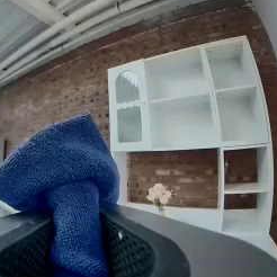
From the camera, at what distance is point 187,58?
117.4 cm

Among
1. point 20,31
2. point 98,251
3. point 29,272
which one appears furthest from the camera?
point 20,31

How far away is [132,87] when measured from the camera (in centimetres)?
117.9

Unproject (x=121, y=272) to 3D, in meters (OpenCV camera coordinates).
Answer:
(-0.004, 0.069, 0.079)

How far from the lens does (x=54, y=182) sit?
0.079 m

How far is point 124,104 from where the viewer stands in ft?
3.904

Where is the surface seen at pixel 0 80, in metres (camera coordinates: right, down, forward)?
(-2.230, -0.962, 2.091)

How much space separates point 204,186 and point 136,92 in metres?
0.833

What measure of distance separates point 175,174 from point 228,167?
0.383 meters

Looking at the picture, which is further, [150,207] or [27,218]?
[150,207]

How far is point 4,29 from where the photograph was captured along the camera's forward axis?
151.3 centimetres

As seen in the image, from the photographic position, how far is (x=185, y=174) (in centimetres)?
134.4

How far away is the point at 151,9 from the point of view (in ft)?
4.390

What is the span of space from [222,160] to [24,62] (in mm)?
2417

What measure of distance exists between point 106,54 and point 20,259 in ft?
6.062

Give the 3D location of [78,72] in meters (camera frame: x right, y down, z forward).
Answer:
(-0.650, -0.752, 1.756)

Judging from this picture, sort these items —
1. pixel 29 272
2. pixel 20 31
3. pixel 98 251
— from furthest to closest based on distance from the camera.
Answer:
pixel 20 31, pixel 98 251, pixel 29 272

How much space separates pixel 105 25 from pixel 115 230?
184.3 cm

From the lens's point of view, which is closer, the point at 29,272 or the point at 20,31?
the point at 29,272

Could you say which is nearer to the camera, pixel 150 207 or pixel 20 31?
pixel 150 207

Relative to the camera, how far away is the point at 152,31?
58.18 inches

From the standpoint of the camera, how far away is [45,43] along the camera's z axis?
160.8cm

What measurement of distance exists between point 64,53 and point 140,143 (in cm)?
160.1
